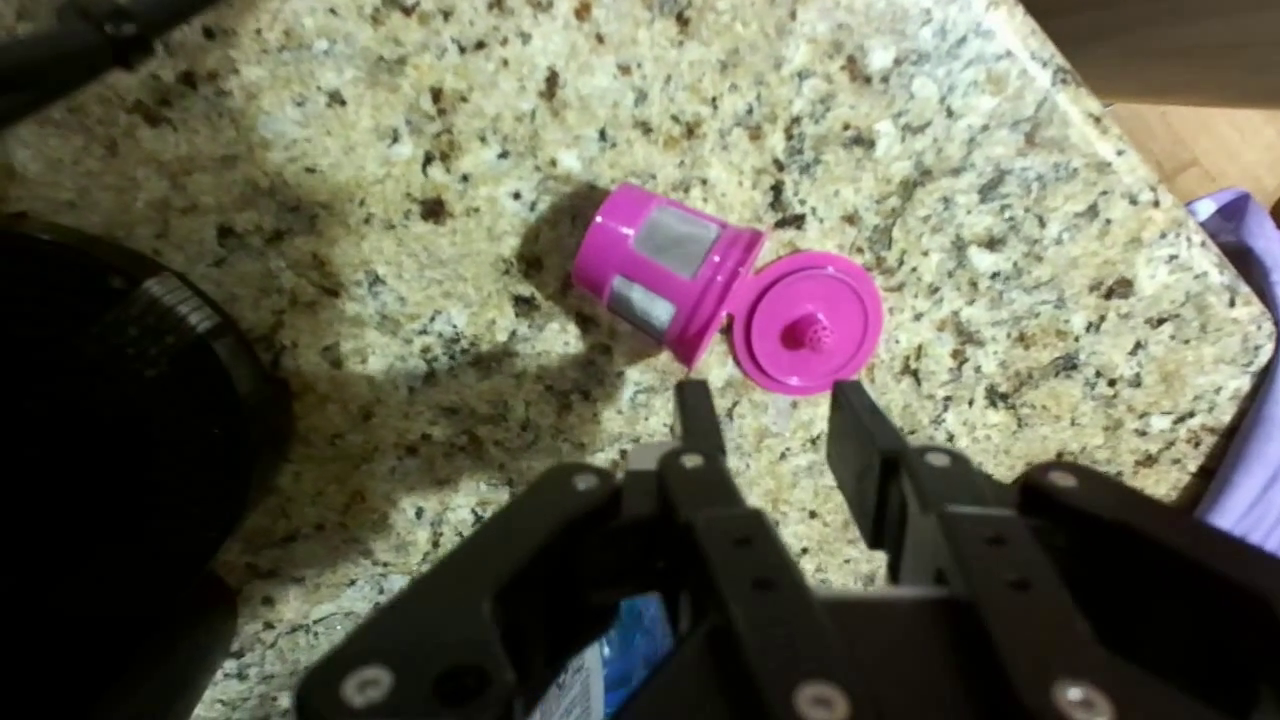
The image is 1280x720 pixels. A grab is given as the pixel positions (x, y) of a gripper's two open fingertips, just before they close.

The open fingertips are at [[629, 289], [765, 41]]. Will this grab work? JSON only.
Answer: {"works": false, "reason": "finger_hits_object"}

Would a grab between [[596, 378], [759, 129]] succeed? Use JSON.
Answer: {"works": true}

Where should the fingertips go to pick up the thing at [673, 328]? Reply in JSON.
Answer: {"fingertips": [[556, 201], [743, 299]]}

